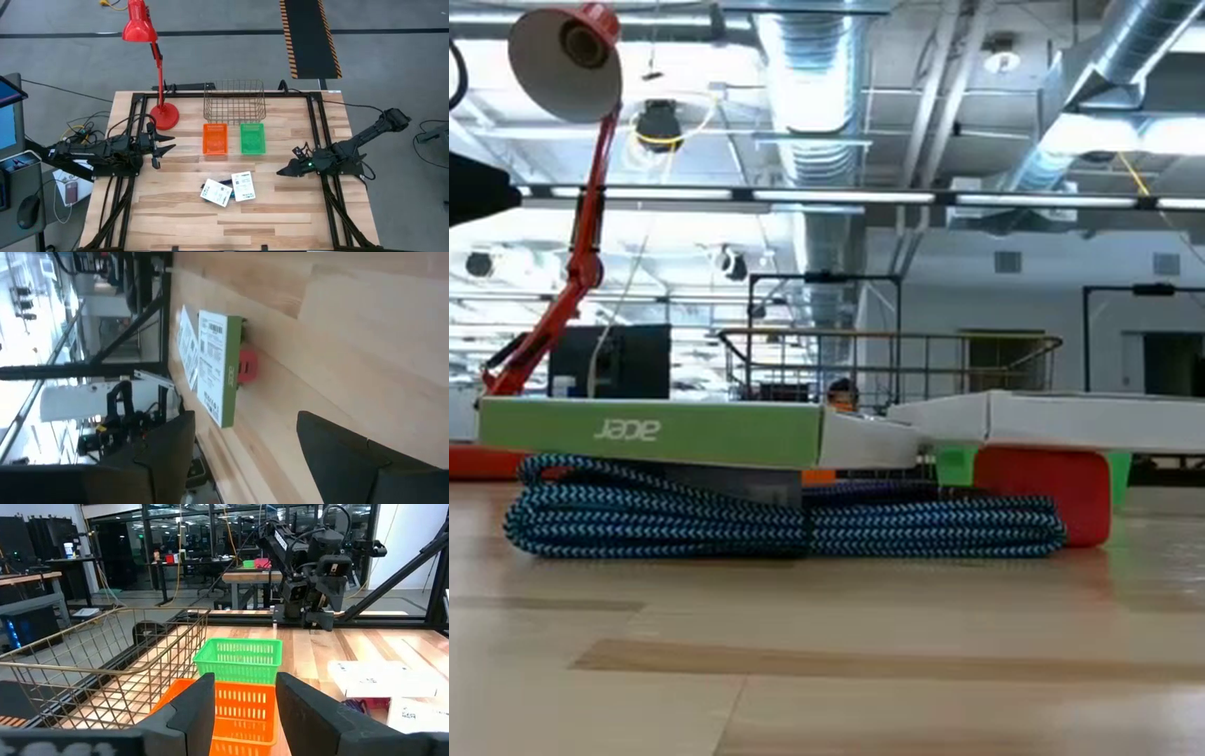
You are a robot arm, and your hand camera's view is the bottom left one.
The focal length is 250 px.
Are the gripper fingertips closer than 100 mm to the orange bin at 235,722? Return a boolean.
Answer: False
